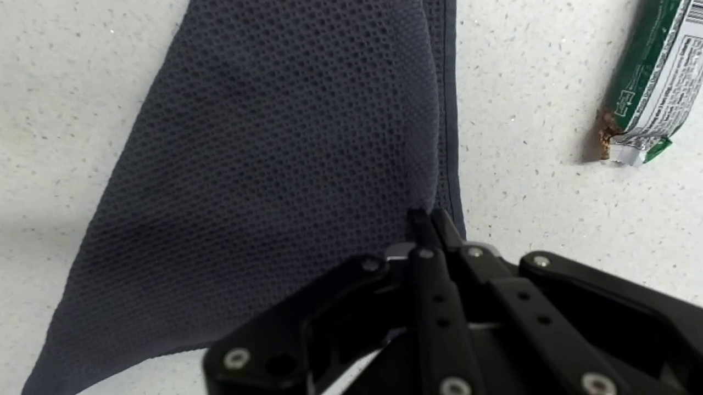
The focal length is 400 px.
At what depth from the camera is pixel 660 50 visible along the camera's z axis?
0.211 m

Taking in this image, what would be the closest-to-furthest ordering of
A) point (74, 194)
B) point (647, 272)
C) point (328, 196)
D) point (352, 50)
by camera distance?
1. point (352, 50)
2. point (328, 196)
3. point (74, 194)
4. point (647, 272)

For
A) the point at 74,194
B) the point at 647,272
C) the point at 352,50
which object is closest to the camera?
the point at 352,50

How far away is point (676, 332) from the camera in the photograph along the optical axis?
9.1 cm

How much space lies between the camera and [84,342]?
241 millimetres

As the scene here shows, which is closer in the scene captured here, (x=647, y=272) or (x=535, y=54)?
(x=535, y=54)

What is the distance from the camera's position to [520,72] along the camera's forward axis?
0.781 ft

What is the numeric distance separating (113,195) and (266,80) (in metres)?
0.106

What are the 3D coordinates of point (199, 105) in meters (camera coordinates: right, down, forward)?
(-0.085, -0.048, 0.218)

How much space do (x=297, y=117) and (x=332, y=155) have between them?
2.8 centimetres

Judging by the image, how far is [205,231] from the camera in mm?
235

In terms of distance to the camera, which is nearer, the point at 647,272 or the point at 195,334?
the point at 195,334

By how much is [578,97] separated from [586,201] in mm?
71

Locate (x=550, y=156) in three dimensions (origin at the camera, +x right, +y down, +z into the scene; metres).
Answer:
(0.125, -0.024, 0.257)

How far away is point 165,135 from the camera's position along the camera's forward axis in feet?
0.721

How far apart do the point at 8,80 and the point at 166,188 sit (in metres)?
0.113

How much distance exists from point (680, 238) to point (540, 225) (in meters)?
0.102

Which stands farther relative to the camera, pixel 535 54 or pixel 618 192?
pixel 618 192

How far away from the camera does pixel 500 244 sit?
280 mm

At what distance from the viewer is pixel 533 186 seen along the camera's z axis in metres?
0.265

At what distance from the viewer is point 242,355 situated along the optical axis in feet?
0.281

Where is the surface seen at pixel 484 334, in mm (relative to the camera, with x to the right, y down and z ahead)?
(30, 33, 93)

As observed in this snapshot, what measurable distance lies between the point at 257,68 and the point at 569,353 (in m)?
0.194
